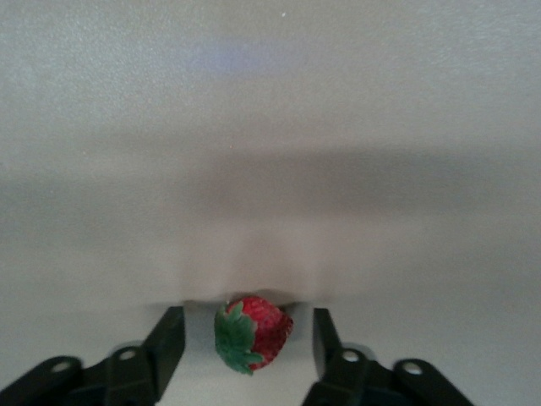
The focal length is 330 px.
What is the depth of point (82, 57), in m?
0.130
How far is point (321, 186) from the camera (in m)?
0.146
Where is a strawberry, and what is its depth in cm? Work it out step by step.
Location: (252, 329)
Edges: (226, 363), (269, 302)
Apparent size = sqrt((269 - 226)^2 + (363 - 302)^2) = 75 px
Actual size ≈ 3.3 cm
Distance from the camera = focal length * actual size / apparent size = 330 * 3.3 / 75 = 14.5 cm
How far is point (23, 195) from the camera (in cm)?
14.4
